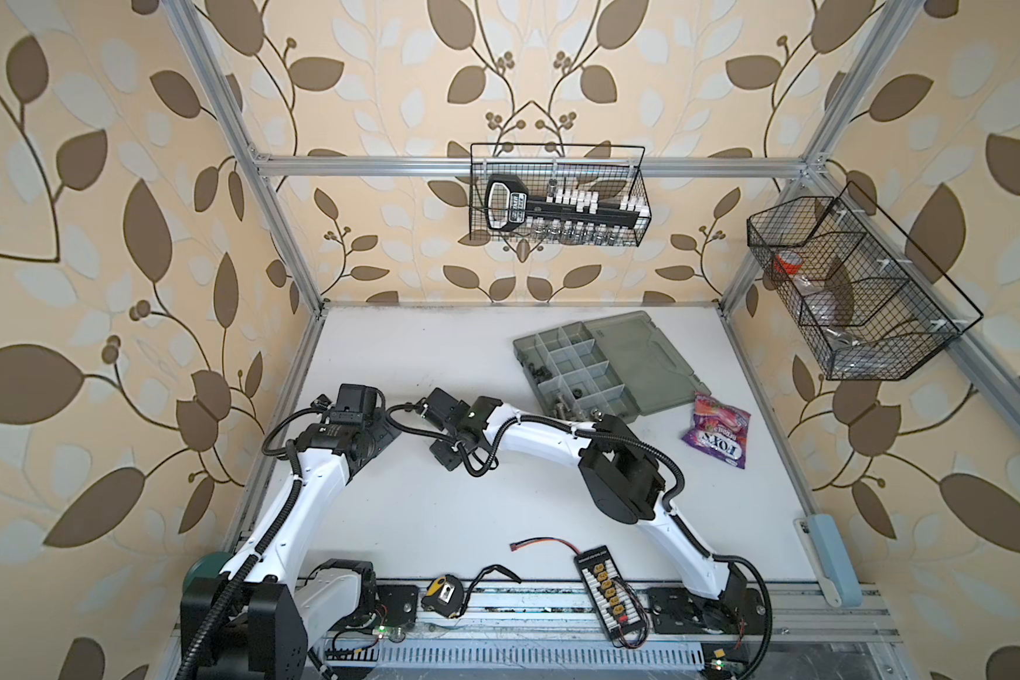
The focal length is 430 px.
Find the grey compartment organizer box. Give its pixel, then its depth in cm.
(625, 361), 109.8 cm
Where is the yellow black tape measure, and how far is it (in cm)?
(444, 589), 74.9 cm
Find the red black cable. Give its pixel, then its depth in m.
(519, 543), 0.826 m
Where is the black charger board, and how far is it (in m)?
(597, 566), 0.780 m
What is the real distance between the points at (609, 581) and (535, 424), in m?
0.35
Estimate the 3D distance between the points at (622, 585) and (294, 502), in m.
0.58
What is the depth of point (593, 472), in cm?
54.1
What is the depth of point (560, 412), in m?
0.98
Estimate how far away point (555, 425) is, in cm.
61.3
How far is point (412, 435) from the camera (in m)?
0.73
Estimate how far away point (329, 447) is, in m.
0.56
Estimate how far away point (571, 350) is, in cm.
106.4
